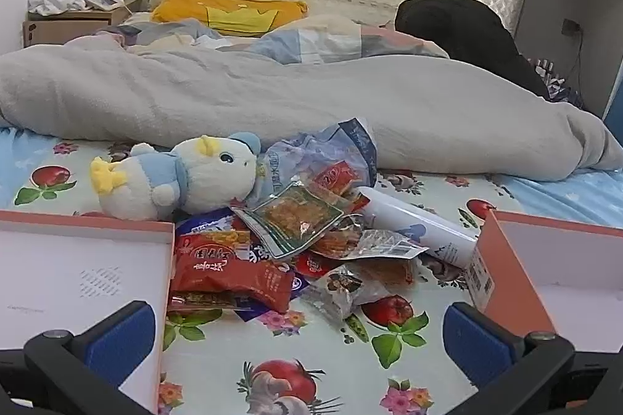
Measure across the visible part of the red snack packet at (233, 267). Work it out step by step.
Real span ≈ 14.9 cm
Edge pixels: (176, 257), (292, 279)
Span in the image = sqrt((292 - 176)^2 + (279 - 257)^2) = 118 px
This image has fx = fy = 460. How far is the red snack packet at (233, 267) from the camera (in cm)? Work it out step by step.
Distance = focal length * real span / span in the image = 460 * 14.9 / 118 = 58.1 cm
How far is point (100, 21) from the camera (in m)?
1.684
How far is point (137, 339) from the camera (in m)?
0.121
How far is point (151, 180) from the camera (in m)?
0.590
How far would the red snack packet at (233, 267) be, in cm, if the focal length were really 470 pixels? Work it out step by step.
Distance = focal length * real span / span in the image = 470 * 14.9 / 118 = 59.3 cm
